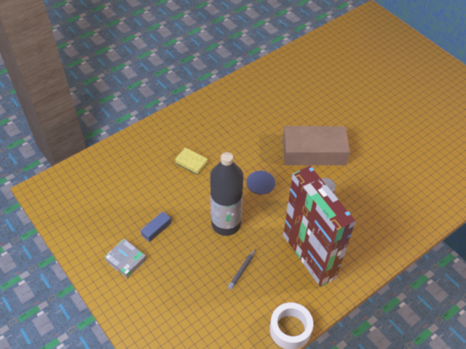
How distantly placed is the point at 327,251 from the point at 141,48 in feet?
7.899

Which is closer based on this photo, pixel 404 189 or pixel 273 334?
pixel 273 334

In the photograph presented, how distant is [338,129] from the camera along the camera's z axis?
1864 mm

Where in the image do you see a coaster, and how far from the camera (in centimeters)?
(261, 182), 181.4 centimeters

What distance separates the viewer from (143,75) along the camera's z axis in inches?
134.09

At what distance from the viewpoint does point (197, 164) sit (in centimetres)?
182.6

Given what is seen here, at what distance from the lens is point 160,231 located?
1.700 m

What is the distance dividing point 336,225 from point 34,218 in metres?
0.893

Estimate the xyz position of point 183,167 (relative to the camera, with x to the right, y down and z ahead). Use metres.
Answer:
(-0.154, -0.022, 1.847)

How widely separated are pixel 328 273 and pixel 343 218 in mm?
232

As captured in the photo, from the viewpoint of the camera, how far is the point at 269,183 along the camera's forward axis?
5.949ft

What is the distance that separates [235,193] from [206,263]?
0.238m

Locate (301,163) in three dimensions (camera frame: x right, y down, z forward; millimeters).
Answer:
(216, -33, 1856)

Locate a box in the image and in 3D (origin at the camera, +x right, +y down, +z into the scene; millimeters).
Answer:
(315, 145), at (255, -89, 1824)

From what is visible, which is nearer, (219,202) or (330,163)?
(219,202)

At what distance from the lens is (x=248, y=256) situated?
65.00 inches

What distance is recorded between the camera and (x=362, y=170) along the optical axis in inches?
72.98

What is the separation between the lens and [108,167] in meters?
1.847

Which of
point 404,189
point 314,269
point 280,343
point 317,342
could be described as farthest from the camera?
point 317,342
